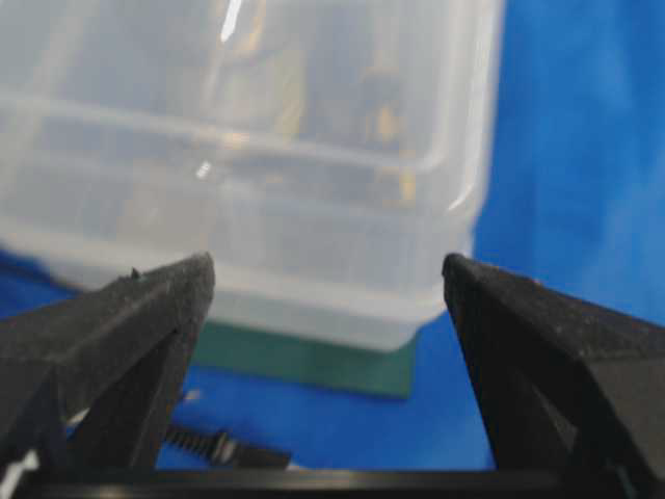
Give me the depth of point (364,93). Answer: 36.0 centimetres
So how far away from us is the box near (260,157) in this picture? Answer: 34.1 centimetres
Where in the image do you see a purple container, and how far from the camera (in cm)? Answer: I can't answer that: there isn't a purple container in the photo.
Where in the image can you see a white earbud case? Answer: No white earbud case in view, so I can't say.
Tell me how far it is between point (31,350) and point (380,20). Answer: 33.3 centimetres
